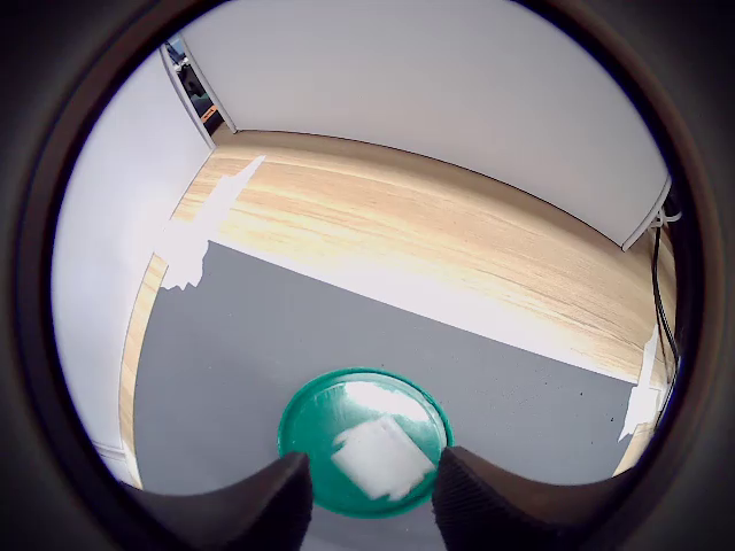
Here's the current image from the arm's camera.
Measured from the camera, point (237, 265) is 183 millimeters away.
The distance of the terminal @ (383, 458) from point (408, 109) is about 181 millimeters.
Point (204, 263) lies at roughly 188 millimeters from the camera.
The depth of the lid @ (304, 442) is 139 millimeters.
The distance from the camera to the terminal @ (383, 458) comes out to 133 millimeters.
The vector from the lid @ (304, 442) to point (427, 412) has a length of 62 millimeters.
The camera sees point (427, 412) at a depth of 138 millimeters.
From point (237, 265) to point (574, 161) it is 207 millimeters.
